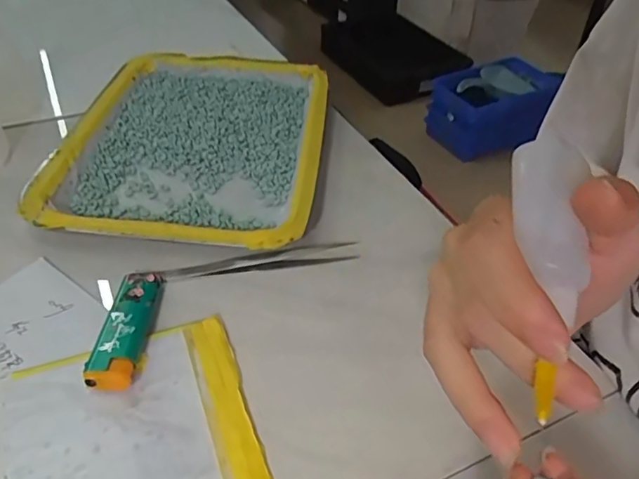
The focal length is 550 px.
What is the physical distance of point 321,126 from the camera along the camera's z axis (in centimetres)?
45.4

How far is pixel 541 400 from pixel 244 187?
28.0 cm

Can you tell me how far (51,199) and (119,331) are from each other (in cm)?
13.2

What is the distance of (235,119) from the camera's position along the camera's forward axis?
1.535 ft

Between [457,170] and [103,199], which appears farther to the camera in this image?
[457,170]

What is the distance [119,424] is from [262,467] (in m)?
0.070

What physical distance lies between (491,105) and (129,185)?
1.885 metres

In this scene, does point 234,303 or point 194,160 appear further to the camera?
point 194,160

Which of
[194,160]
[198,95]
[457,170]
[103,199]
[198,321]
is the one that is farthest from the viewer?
[457,170]

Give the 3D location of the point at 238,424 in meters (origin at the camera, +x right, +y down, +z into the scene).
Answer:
(-0.039, 0.088, 0.262)

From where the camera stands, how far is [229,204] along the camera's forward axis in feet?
1.267

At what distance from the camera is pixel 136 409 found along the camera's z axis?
264 millimetres

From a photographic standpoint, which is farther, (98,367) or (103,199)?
(103,199)

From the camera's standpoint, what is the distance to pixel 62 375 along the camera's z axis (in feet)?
0.915

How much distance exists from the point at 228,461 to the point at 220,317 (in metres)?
0.085

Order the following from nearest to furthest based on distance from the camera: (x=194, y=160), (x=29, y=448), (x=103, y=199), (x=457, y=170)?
(x=29, y=448), (x=103, y=199), (x=194, y=160), (x=457, y=170)

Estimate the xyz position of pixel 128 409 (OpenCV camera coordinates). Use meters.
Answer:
(-0.091, 0.081, 0.263)

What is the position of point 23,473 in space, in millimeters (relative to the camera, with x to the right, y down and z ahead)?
(-129, 101, 240)

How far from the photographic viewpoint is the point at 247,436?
10.17 inches

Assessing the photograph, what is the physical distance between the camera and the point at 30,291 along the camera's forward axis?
32.2 centimetres

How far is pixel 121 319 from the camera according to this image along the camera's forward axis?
0.292 m

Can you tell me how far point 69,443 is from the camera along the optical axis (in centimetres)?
25.0

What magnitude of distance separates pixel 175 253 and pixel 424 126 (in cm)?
186.5
